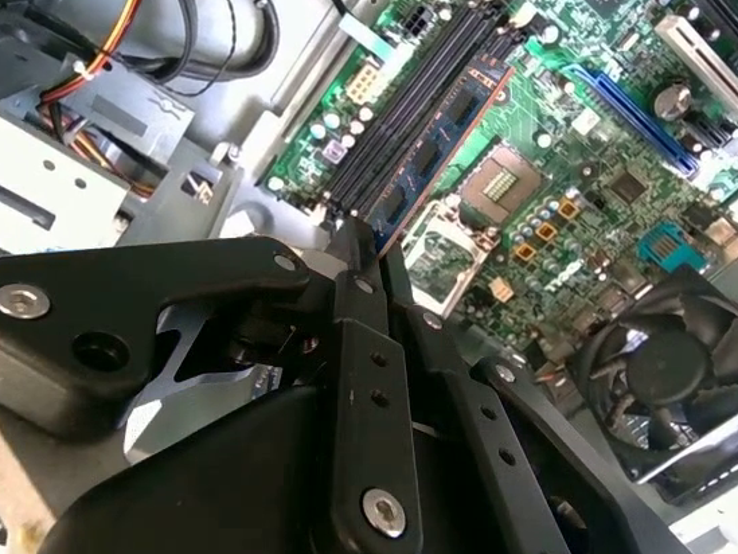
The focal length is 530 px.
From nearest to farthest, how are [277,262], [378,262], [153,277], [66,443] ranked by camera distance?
1. [66,443]
2. [153,277]
3. [277,262]
4. [378,262]

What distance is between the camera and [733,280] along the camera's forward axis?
0.314m

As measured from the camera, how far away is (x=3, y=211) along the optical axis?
0.542 ft

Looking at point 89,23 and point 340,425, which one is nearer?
point 340,425

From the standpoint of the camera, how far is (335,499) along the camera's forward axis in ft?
0.202

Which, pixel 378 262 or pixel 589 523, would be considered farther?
pixel 378 262

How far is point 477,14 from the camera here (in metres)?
0.271

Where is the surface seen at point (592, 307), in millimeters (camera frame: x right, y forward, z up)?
(158, 382, -21)

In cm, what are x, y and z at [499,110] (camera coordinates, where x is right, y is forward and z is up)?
(7.4, 30.5, 9.5)

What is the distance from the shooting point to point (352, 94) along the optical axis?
0.936ft

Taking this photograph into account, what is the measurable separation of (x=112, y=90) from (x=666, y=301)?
314mm

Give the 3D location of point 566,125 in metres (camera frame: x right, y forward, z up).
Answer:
(0.115, 0.313, 0.089)

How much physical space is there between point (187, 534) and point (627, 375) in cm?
29.6

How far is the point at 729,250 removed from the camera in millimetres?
326

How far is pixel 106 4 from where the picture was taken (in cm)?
27.1

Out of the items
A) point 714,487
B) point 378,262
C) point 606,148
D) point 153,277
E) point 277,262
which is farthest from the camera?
point 606,148

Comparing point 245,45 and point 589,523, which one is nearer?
point 589,523

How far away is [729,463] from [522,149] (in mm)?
192

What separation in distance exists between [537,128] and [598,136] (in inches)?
1.50

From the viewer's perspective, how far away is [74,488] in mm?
61

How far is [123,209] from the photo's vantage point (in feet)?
0.706

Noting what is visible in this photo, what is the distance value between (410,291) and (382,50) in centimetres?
17.2
